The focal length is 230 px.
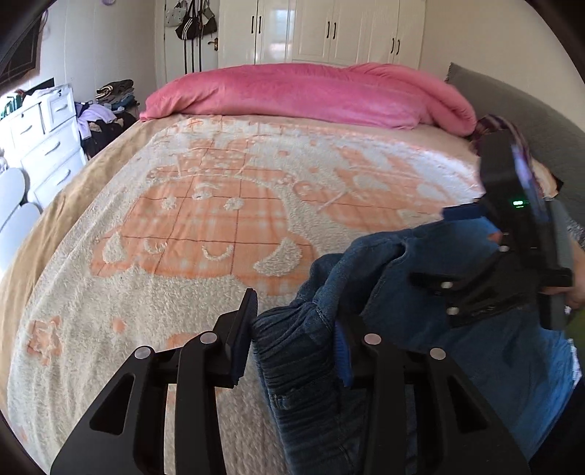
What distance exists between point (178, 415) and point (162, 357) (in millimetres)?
35

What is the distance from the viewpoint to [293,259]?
0.214 m

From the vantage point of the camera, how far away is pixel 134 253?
19.5cm

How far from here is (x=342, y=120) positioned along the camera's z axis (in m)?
0.630

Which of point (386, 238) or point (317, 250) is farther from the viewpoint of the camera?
point (317, 250)

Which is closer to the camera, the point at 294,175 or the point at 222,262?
the point at 222,262

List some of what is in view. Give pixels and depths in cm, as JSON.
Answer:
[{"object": "bed", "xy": [182, 237], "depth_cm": 21.9}]

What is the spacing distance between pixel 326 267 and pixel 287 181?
0.664ft

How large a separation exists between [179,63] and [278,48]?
1.424 m

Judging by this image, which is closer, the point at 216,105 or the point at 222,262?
the point at 222,262

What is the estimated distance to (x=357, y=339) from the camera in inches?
3.03

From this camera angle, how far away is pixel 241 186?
0.297m

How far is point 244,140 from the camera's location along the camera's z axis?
42.6 centimetres

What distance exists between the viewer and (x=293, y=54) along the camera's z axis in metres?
1.808

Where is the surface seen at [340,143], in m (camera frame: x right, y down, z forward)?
(0.112, -0.217, 0.461)

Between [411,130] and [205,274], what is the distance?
36.58 inches

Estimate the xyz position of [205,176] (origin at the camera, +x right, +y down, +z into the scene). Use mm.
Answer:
(-128, -96, 311)

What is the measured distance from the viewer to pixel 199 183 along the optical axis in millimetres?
295
